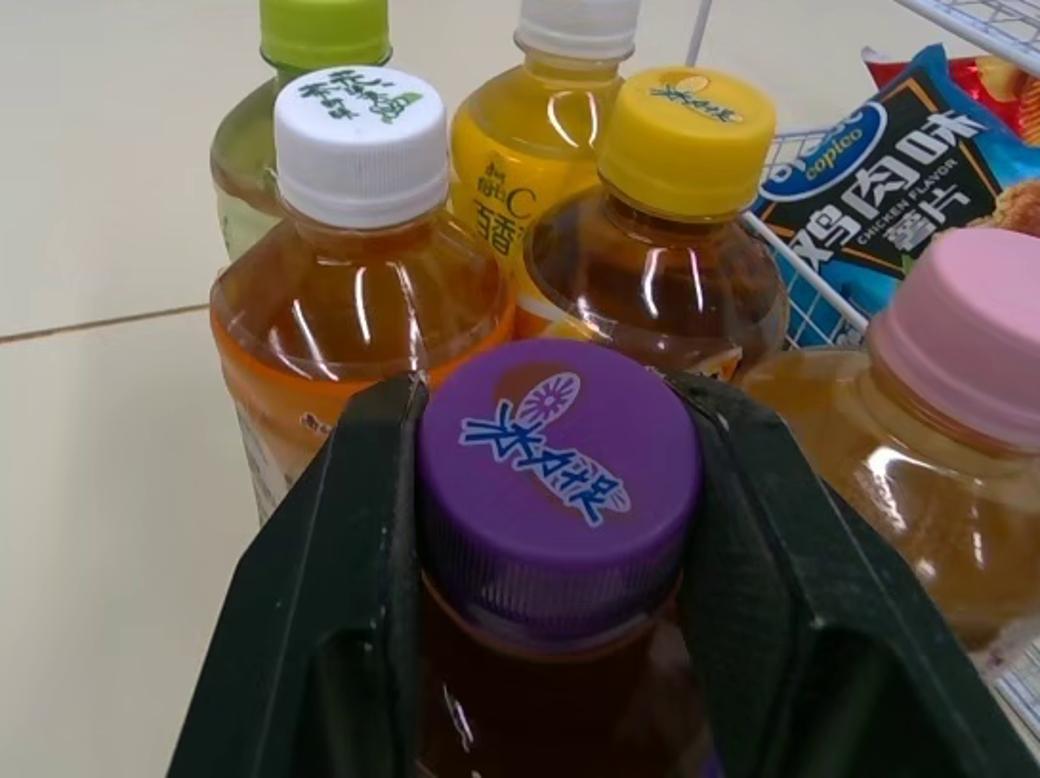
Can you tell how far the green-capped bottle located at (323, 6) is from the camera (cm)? Its depth is about 16.8 centimeters.
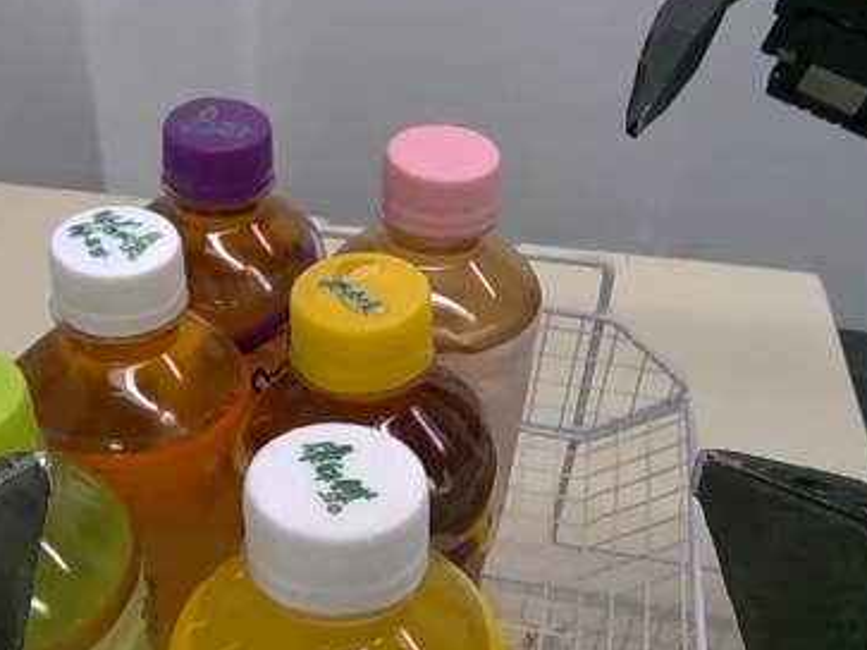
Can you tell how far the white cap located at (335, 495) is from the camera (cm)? Its depth is about 15.1 centimeters.
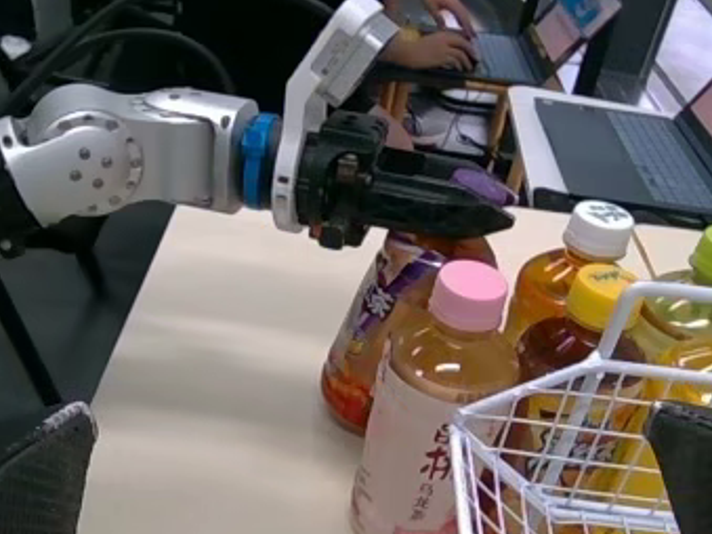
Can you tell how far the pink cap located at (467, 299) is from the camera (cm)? Its depth is about 34.6 centimeters.
